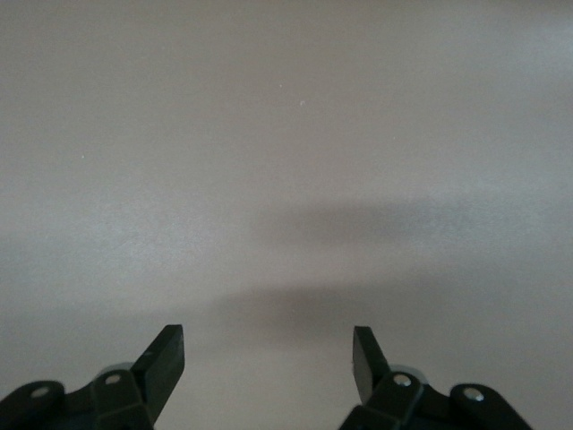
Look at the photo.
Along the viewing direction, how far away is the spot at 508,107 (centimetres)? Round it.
29 cm.
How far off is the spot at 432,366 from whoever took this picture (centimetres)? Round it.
28 cm.
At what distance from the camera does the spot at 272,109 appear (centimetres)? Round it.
28 cm.
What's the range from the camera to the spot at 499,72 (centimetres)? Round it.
29 cm.
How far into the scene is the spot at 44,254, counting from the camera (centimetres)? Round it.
26 cm.
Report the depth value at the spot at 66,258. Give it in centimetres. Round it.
26 cm.
